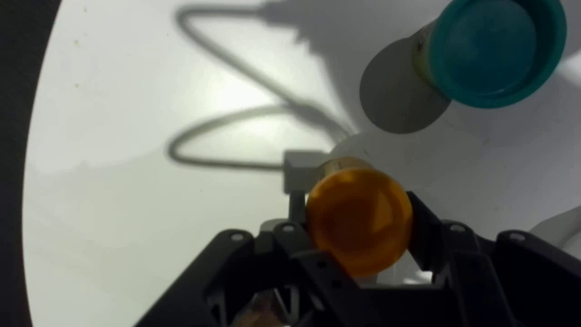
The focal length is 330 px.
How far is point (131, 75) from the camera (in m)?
0.203
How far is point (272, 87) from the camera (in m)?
0.199
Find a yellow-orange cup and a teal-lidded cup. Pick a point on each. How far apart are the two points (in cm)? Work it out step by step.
Yellow-orange cup: at (360, 215), depth ≈ 14.8 cm
Teal-lidded cup: at (487, 53), depth ≈ 14.0 cm
Offset across the image ≈ 8.6 cm
Depth offset = 14.8 - 14.0 = 0.8 cm
Distance = sqrt(offset across the image^2 + depth offset^2) = sqrt(8.6^2 + 0.8^2) = 8.6 cm
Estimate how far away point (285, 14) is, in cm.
18.6
